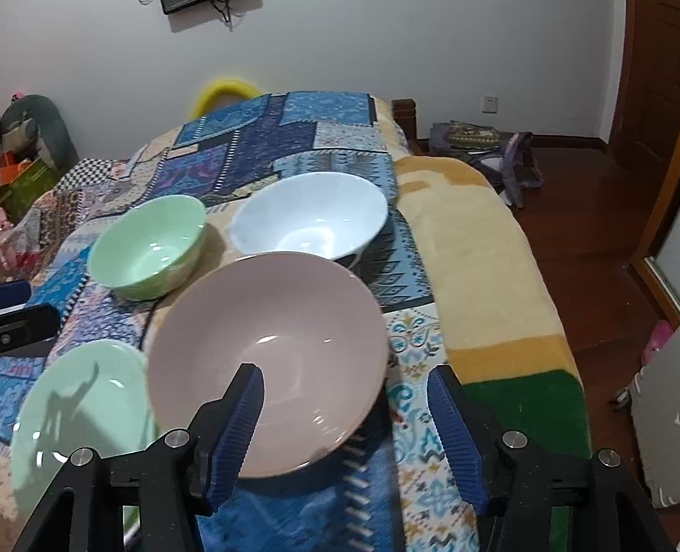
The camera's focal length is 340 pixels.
[request] If you measured from the camera, how much farther would pixel x=370, y=43 be than the pink bowl near x=269, y=358? Tell me briefly.
[reply] 101.1 centimetres more distance.
[request] If you measured from the camera, how much farther would pixel x=309, y=46 be than the yellow blanket near x=485, y=266? Tell me briefly.
[reply] 99.0 centimetres more distance.
[request] If you measured from the camera, how much farther would pixel x=66, y=229 be than pixel x=240, y=491? Tell me briefly.
[reply] 64.8 centimetres more distance.
[request] If you measured from the camera, how much farther would pixel x=343, y=59 be than the green plate near x=83, y=415? Tell me briefly.
[reply] 108.9 centimetres more distance.
[request] If you measured from the camera, how much farther would pixel x=137, y=76 be than pixel x=263, y=548? Tell me briefly.
[reply] 105.6 centimetres more distance.
[request] In the actual world, the yellow blanket near x=485, y=266 is how far from the pink bowl near x=269, y=358? Tell me briefly.
[reply] Just about 18.6 centimetres.
